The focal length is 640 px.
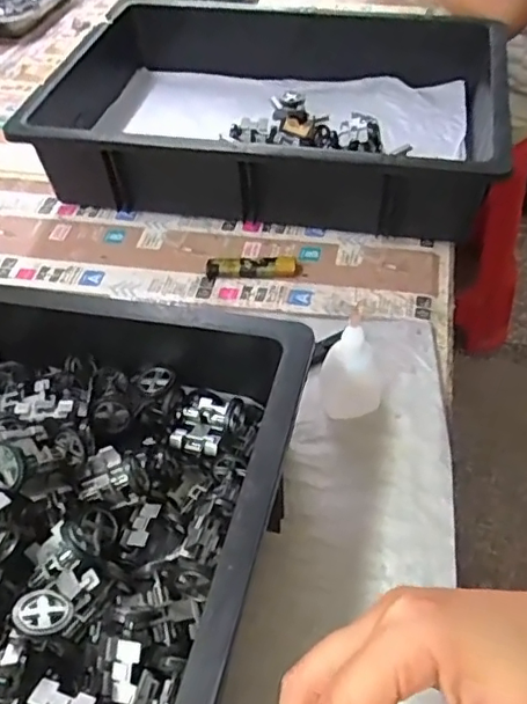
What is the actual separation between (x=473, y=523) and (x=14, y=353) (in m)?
0.950

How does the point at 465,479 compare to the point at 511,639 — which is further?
the point at 465,479

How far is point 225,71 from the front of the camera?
0.791 m

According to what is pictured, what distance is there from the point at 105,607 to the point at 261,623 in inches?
3.43

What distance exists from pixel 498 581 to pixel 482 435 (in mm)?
303

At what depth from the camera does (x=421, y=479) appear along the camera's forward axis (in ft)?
1.413

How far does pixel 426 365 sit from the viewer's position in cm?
49.6

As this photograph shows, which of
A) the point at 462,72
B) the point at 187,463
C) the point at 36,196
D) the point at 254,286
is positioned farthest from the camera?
the point at 462,72

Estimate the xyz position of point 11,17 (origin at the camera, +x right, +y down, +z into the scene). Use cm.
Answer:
(-36.1, -47.8, 94.9)

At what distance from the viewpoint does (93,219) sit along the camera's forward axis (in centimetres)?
64.7

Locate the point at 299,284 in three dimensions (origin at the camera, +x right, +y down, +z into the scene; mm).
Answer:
(32, -59, 567)

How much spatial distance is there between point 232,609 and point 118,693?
2.81 inches

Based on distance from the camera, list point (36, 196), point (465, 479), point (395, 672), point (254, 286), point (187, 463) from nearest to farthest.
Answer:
point (395, 672) < point (187, 463) < point (254, 286) < point (36, 196) < point (465, 479)

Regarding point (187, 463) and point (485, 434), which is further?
point (485, 434)

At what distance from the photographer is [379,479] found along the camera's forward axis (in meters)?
0.432

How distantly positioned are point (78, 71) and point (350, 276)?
0.383 meters

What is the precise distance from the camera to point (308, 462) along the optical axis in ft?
1.455

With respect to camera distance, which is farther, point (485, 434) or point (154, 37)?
point (485, 434)

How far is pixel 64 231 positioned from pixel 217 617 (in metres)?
0.457

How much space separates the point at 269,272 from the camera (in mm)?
573

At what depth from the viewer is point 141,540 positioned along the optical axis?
0.375 m

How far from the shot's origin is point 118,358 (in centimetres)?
45.8

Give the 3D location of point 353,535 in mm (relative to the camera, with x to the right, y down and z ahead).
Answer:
(58, 117, 406)
